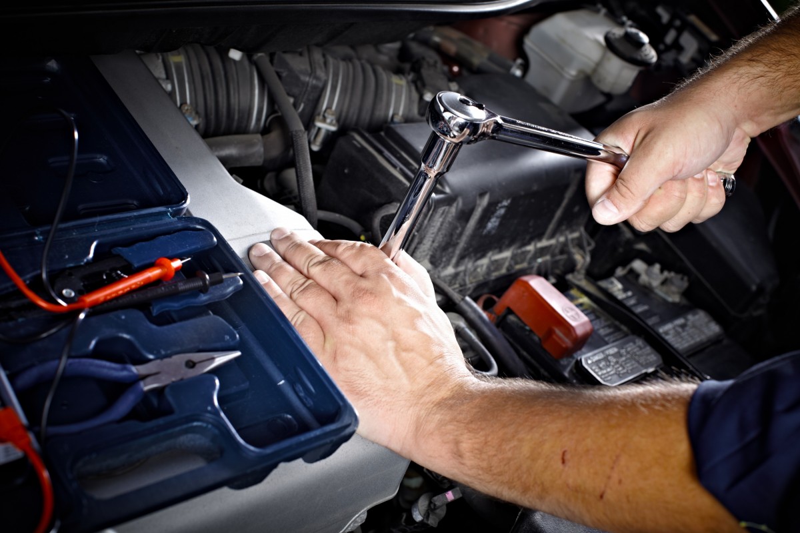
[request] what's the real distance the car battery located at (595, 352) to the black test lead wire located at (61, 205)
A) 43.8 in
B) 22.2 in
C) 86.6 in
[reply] B
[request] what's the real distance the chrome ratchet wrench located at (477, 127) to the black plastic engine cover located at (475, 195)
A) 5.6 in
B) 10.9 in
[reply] B
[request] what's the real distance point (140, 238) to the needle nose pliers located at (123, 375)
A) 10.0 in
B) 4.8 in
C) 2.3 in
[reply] B
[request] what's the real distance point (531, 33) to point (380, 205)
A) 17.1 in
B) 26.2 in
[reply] A
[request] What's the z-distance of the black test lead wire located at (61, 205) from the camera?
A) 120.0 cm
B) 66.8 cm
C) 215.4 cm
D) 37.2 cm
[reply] B
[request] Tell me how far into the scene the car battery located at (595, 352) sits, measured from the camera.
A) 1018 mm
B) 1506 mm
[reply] A
